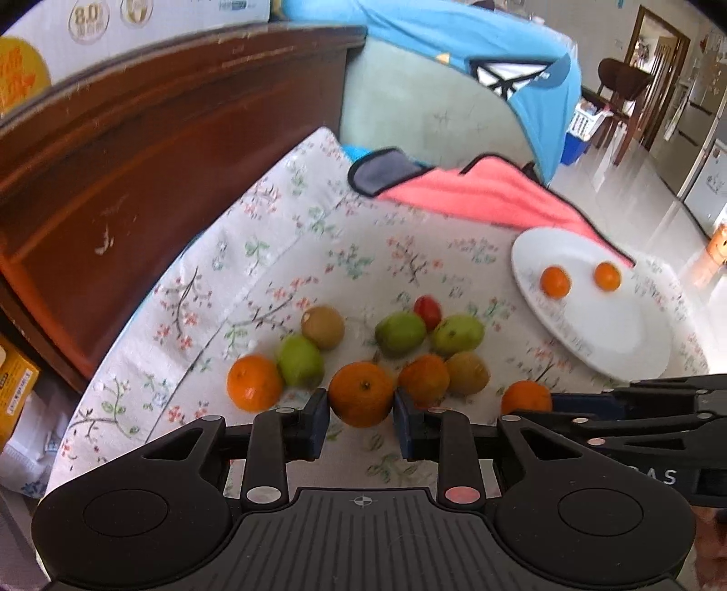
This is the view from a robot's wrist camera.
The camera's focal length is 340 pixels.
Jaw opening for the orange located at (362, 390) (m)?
Maybe 0.029 meters.

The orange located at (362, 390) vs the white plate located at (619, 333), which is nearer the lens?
I'd say the orange.

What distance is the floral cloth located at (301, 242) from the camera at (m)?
It's about 0.294 meters away.

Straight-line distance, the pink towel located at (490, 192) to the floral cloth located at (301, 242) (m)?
Straight line: 0.218 meters.

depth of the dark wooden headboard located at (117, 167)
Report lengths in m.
About 0.145 meters from the camera.

